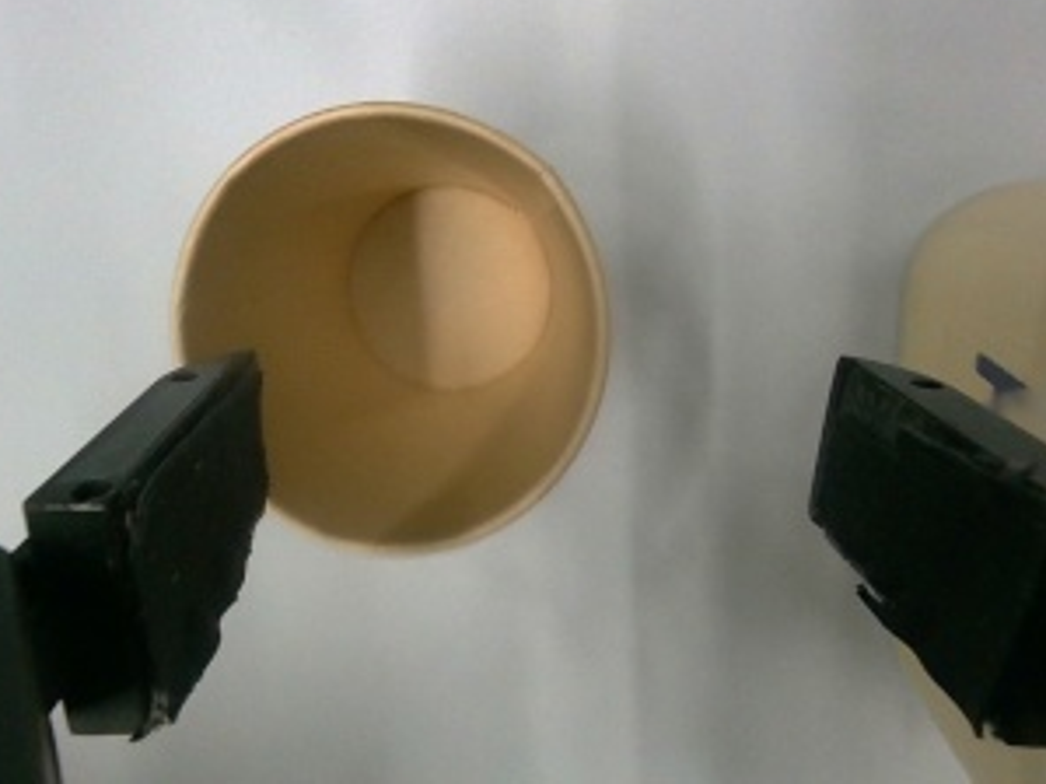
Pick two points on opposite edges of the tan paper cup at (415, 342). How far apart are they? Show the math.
Real size: about 7.2 cm
Opposite edges: (282, 132), (522, 510)
Size in the image = sqrt((522 - 282)^2 + (510 - 132)^2) = 448 px
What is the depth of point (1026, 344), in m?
0.14
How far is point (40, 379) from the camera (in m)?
0.22
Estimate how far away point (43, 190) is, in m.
0.21
